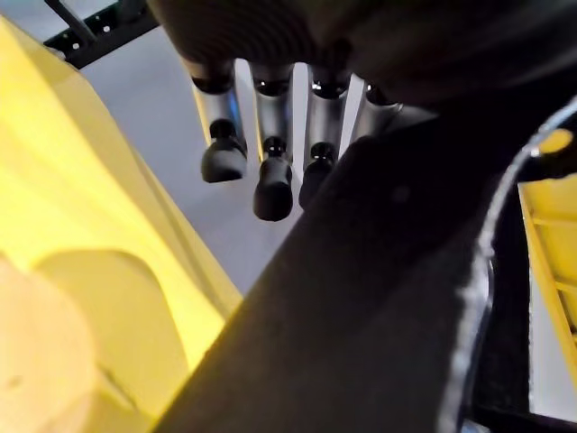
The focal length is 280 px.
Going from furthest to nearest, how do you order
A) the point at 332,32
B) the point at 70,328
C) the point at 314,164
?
the point at 70,328
the point at 314,164
the point at 332,32

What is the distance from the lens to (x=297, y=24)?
6.2cm

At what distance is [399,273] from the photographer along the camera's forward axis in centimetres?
8.2

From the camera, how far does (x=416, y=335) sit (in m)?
0.070

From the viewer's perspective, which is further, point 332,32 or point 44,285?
point 44,285

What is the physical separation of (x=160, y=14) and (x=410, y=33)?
0.070m

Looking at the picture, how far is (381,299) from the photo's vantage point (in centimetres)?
7.8

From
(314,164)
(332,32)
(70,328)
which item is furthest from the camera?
(70,328)

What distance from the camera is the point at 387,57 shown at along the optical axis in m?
0.086

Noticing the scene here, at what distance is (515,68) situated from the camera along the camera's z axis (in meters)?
0.076

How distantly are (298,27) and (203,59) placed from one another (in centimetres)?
4.4

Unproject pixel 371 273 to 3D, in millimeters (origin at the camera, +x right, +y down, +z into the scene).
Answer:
(23, 12, 85)

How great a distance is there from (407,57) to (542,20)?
0.032 m

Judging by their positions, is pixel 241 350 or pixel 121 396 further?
pixel 121 396

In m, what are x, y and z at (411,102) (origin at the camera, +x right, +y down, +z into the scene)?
(0.041, -0.046, 0.100)

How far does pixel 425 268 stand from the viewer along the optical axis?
0.264ft

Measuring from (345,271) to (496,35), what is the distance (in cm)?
7.2

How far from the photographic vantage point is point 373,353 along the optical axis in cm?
7.4

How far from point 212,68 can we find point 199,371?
10.0cm

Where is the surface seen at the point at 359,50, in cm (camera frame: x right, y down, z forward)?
(1.6, -4.5, 7.0)

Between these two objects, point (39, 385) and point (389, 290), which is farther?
point (39, 385)

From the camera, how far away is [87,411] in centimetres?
16.2
